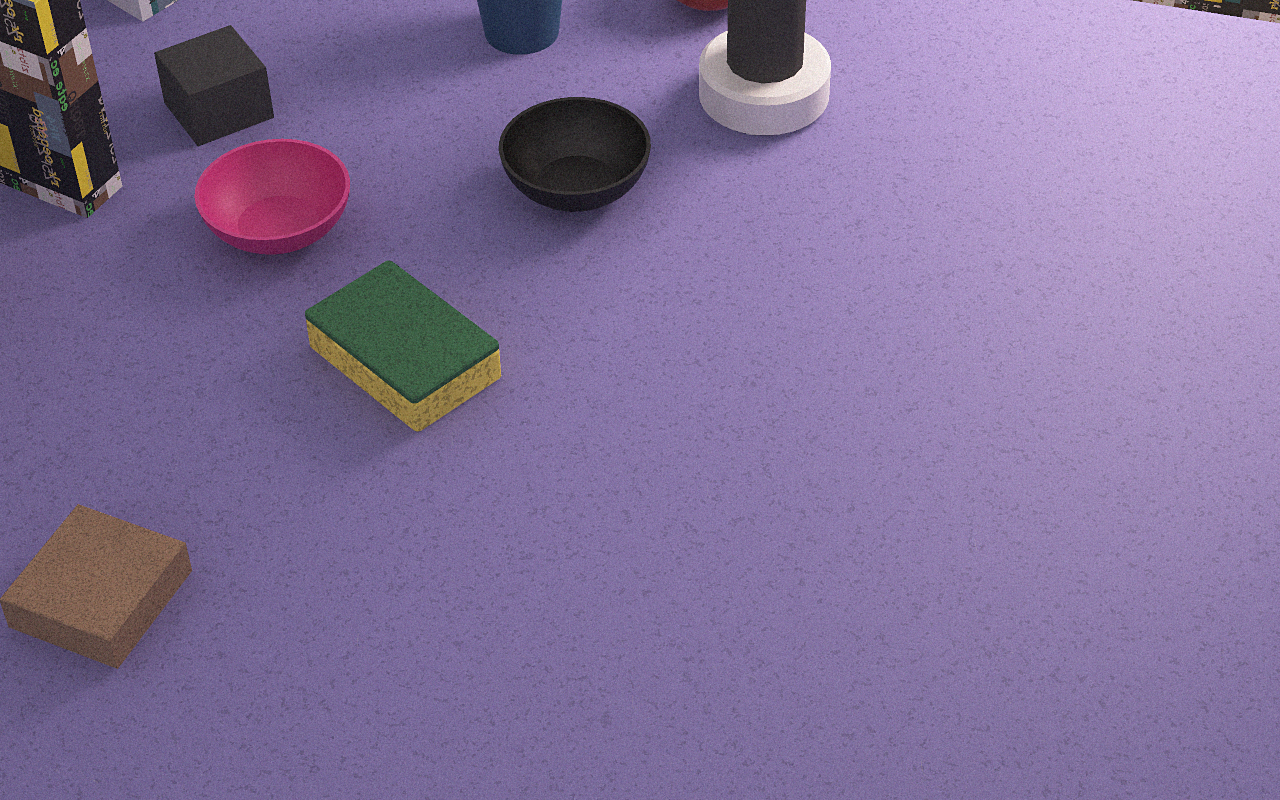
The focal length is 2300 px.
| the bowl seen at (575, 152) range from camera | 1.6 m |
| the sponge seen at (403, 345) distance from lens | 1.5 m |
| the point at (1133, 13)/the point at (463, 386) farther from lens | the point at (1133, 13) |
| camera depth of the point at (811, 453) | 1.4 m |
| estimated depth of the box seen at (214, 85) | 1.6 m |
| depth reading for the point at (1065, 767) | 1.3 m |
